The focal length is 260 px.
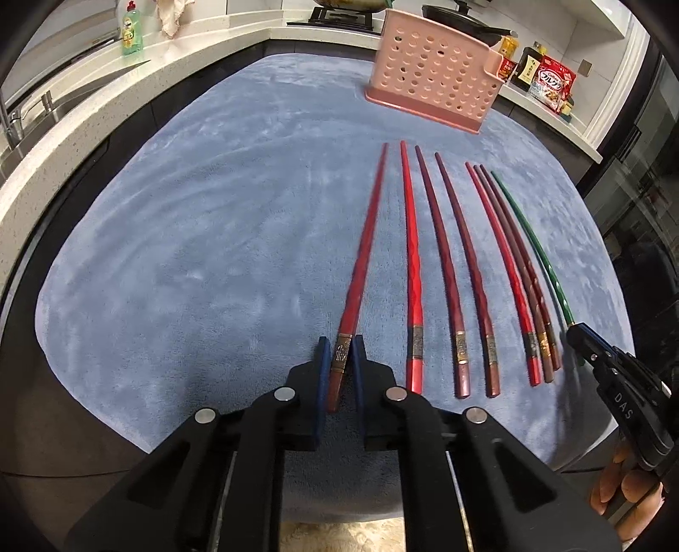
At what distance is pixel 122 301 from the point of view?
119mm

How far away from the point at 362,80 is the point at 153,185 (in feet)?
1.24

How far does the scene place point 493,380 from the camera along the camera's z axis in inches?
5.13

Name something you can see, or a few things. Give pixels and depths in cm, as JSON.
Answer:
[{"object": "bright red stick", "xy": [411, 263], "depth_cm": 16.4}]

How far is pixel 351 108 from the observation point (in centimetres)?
27.6

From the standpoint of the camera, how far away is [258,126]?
0.23 metres

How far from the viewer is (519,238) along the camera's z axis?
20.6 centimetres

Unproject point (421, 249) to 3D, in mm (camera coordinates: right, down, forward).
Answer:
(56, -19, 176)

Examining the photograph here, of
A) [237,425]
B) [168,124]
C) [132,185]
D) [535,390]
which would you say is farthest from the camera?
[168,124]

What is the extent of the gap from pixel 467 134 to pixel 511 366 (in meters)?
0.33

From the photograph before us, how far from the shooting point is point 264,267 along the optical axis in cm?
14.8

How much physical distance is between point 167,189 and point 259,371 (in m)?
0.16

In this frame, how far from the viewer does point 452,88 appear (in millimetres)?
265

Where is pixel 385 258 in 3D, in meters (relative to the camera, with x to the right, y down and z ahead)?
(0.029, -0.011, 0.166)

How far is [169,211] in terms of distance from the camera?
157 mm

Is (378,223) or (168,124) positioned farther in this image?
(168,124)

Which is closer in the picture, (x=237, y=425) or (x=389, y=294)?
(x=237, y=425)

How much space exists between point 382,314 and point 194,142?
0.23 m
